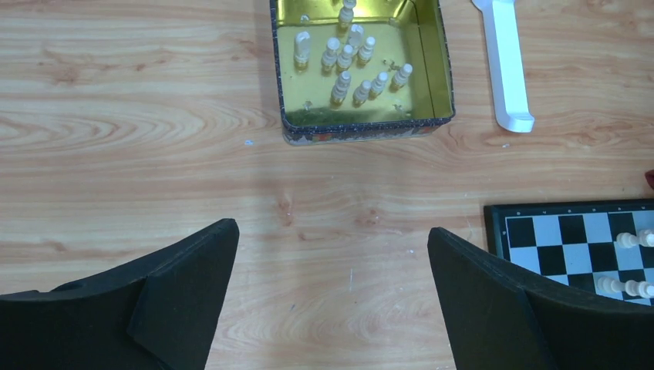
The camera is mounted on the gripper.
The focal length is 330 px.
the board seen at <552, 237> lateral side vs the fingertips: right
the board seen at <552, 237> forward separation from the jaw tips along the approach axis (mm): 112
